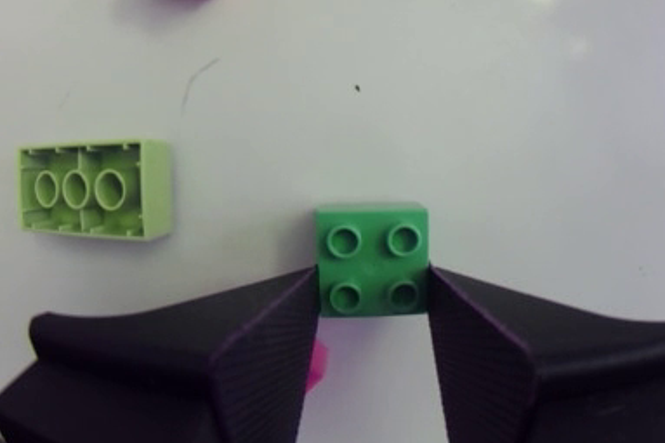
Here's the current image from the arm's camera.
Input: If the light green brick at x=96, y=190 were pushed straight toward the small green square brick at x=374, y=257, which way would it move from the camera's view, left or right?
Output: Right.
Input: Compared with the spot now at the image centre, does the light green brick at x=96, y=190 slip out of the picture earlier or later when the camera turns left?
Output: Later.
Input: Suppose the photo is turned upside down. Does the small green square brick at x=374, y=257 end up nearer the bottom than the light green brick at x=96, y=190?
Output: No.
